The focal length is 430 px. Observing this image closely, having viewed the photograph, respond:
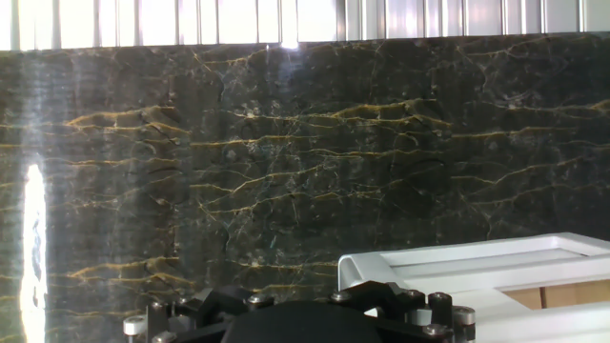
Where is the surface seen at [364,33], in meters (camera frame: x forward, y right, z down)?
(0.427, 0.056, -0.132)

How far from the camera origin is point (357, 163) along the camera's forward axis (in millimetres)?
424

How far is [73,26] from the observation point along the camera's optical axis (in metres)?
0.421

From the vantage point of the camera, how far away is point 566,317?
9.00 inches

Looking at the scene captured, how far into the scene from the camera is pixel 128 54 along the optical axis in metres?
0.420

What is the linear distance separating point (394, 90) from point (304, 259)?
0.189 meters

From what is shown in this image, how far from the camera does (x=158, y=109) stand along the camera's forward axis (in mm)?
421

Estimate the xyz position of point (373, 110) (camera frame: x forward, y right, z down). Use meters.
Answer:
(0.424, 0.064, -0.057)

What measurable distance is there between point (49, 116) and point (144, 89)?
0.095 m

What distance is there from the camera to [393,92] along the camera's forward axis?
0.425 m

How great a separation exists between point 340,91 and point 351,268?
0.556 ft

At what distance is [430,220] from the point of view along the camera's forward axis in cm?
42.5

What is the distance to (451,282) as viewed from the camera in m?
0.322

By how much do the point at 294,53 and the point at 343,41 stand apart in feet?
0.166

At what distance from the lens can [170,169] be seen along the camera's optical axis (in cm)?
42.1

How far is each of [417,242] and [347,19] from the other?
9.09 inches

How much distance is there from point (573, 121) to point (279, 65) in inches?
11.62

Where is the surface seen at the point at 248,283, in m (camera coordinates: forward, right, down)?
(0.422, -0.059, 0.114)
